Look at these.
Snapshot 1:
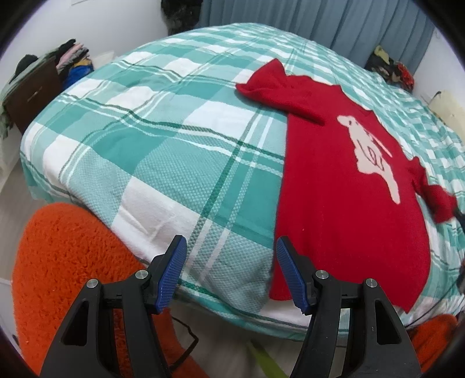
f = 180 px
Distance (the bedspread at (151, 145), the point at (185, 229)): 102 mm
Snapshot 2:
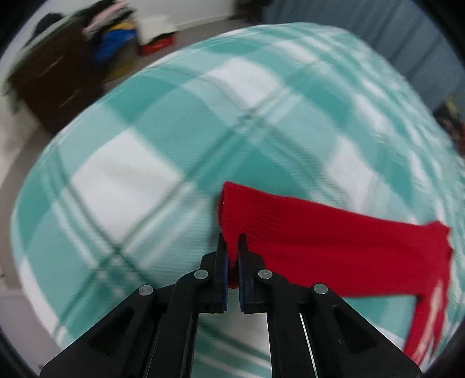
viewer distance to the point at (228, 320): 97 mm
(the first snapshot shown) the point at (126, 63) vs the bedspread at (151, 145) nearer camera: The bedspread at (151, 145)
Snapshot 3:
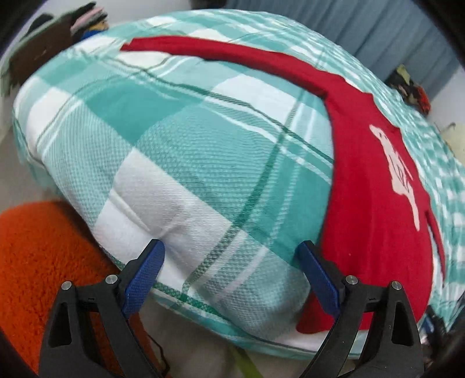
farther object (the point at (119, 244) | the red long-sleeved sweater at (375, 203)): The red long-sleeved sweater at (375, 203)
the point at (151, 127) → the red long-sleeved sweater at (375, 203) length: 205 mm
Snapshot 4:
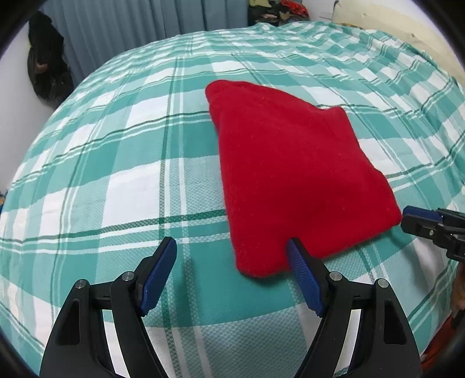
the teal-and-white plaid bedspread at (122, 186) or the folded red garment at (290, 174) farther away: The teal-and-white plaid bedspread
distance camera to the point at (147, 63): 486 mm
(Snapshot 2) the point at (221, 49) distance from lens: 182 mm
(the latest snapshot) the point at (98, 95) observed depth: 380 mm
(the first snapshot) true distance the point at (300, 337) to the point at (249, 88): 387 mm
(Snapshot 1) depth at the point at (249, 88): 261 mm
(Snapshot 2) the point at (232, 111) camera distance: 148 mm
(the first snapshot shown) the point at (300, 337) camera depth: 171 mm
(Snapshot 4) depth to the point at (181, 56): 478 mm
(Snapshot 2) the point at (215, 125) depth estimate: 141 mm
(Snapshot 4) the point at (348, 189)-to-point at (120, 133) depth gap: 103 mm
